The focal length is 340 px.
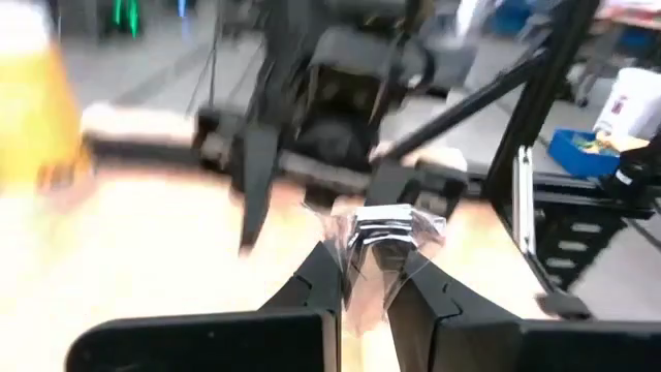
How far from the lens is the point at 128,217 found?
1.401 feet

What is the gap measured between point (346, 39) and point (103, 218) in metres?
0.393

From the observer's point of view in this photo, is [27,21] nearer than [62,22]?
Yes

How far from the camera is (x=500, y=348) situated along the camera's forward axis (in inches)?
1.59

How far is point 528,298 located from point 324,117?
1.116ft

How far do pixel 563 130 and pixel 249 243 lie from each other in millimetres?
3183

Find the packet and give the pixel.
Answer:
[384, 229]

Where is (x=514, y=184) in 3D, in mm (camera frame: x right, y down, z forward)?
(269, -7, 492)

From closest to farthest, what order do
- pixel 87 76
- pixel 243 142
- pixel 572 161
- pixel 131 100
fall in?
pixel 243 142
pixel 572 161
pixel 131 100
pixel 87 76

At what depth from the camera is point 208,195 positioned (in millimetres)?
482

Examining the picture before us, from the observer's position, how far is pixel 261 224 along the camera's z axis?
17.4cm

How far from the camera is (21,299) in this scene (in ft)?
1.044

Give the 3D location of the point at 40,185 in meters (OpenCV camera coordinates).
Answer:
(-0.364, -0.005, 0.412)

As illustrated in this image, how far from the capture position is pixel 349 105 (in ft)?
0.694

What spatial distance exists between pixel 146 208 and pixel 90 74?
11.158 ft

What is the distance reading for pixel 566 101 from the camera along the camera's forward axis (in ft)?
12.261

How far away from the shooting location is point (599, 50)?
11.240 ft

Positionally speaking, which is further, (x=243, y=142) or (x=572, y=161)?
(x=572, y=161)
